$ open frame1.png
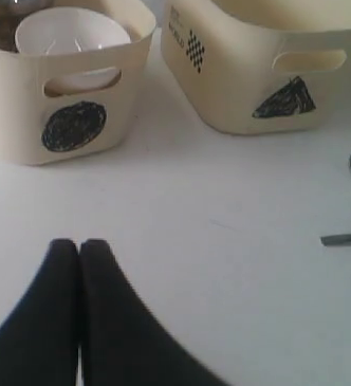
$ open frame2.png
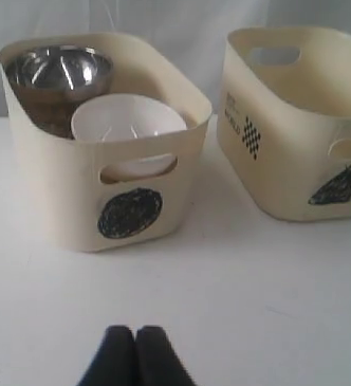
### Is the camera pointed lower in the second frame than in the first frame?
no

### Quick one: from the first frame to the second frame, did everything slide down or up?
down

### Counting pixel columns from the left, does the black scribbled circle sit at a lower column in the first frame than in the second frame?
yes

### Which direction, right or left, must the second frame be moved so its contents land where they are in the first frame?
left

